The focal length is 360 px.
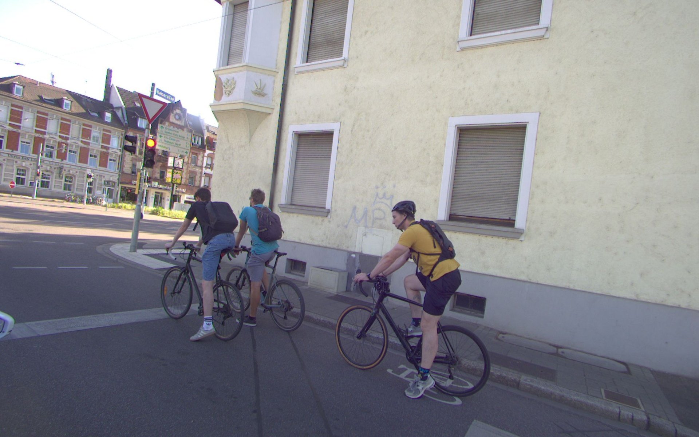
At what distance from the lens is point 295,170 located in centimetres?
895

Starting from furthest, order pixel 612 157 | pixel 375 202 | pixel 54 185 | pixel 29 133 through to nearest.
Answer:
pixel 54 185 > pixel 29 133 > pixel 375 202 > pixel 612 157

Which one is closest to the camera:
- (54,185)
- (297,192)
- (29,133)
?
(297,192)

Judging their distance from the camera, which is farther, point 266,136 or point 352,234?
point 266,136

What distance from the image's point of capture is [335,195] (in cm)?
810

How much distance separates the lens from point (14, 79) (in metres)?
46.4

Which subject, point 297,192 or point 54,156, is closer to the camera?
point 297,192

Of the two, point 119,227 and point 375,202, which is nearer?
point 375,202

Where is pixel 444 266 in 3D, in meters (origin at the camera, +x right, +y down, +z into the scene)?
(0.92, 0.35, 3.52)

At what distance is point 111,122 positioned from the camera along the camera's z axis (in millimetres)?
52987

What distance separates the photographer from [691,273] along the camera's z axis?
16.3ft

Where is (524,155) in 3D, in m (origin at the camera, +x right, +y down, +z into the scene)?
(2.96, -1.19, 6.11)

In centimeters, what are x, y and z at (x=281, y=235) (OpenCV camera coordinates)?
(-98, 9, 502)

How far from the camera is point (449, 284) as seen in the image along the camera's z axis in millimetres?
3497

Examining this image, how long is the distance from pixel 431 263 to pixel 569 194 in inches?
141

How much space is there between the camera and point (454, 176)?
6.85 m

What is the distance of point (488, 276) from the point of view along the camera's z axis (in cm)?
627

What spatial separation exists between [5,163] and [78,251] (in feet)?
162

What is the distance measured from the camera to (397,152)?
737cm

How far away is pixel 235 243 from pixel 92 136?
60.0 metres

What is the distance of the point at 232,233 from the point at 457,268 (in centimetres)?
270

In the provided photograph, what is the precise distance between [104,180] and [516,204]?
200ft

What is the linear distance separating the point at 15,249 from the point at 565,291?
11.5m
